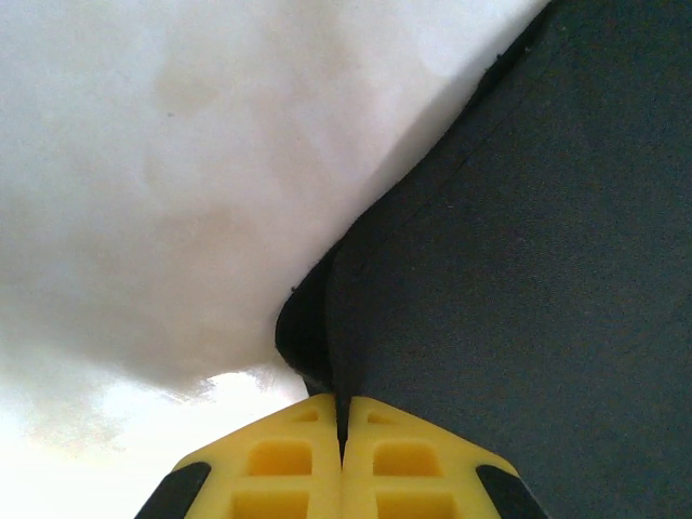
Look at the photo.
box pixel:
not in view
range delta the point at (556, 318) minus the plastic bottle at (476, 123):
can't see any plastic bottle
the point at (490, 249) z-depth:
10.8 centimeters
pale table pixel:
(162, 161)
